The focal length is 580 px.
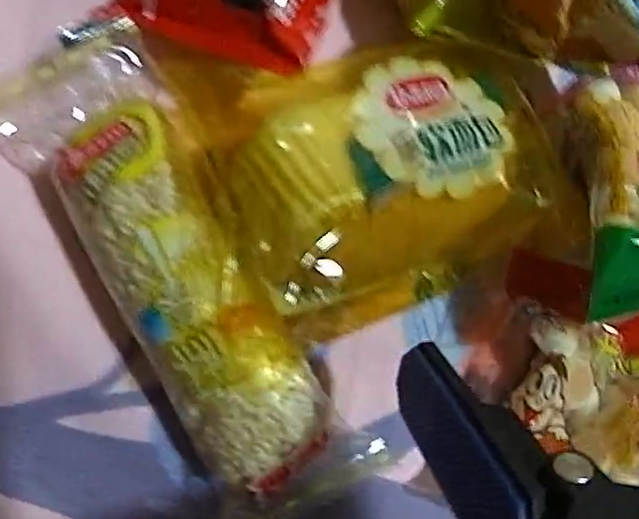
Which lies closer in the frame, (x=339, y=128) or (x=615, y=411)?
(x=339, y=128)

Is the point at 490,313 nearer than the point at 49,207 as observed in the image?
No

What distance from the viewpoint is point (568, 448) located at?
14.2 cm

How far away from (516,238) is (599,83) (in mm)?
48

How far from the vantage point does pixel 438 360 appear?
10.6cm

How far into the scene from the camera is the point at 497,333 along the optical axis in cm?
16.4

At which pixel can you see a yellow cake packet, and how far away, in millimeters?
[378,191], 116 millimeters

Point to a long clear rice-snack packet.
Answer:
(171, 266)

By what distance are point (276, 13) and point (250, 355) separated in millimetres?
79

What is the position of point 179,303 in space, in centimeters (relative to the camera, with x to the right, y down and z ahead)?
(-2.9, 0.9, 11.7)

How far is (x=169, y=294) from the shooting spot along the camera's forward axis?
0.385 feet

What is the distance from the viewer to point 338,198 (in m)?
0.113

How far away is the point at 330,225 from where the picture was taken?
0.374ft

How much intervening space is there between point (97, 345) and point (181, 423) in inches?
1.11

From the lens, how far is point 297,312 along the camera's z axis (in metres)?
0.123

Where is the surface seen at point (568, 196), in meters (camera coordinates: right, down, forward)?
(0.064, -0.014, 0.137)

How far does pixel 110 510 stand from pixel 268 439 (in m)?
0.045

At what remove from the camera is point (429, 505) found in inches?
5.95
